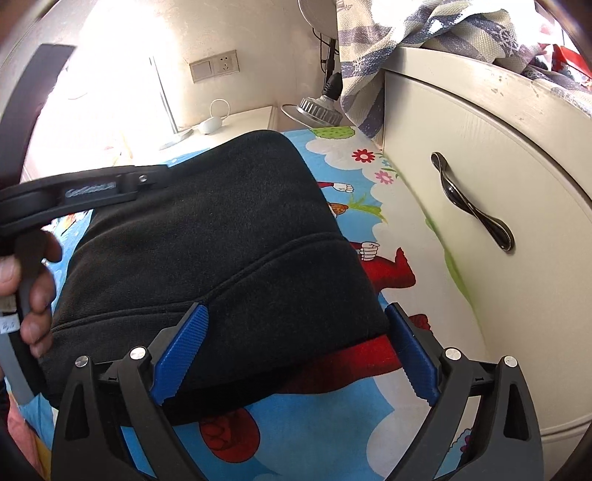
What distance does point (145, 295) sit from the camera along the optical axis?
0.411 ft

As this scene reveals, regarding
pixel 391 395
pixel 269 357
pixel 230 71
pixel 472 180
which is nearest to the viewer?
pixel 269 357

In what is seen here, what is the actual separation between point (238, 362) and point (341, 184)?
23.1 cm

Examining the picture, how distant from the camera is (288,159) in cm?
19.0

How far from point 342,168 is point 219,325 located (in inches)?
10.02

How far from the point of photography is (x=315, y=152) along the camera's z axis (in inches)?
13.05

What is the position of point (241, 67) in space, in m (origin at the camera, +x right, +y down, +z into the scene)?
(-0.187, -0.587, 0.566)

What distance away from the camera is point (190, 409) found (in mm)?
116

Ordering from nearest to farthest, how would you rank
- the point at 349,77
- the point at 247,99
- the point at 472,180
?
the point at 472,180, the point at 349,77, the point at 247,99

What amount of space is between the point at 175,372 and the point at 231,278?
6.2 cm

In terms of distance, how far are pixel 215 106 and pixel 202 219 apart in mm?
719

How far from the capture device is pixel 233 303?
11.4 cm

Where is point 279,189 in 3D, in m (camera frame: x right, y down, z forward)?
(-0.013, -0.041, 0.161)

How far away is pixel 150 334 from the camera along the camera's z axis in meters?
0.108

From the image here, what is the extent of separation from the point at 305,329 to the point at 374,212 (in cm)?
17.1

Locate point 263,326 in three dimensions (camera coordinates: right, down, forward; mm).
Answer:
(-16, 38, 103)

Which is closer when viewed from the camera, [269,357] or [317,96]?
[269,357]

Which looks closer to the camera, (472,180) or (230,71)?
(472,180)

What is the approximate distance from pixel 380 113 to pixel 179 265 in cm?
32.6

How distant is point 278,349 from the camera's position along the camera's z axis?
3.80 inches

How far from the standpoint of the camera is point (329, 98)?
45.1cm

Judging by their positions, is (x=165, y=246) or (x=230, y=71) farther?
(x=230, y=71)

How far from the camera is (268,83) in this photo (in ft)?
2.034
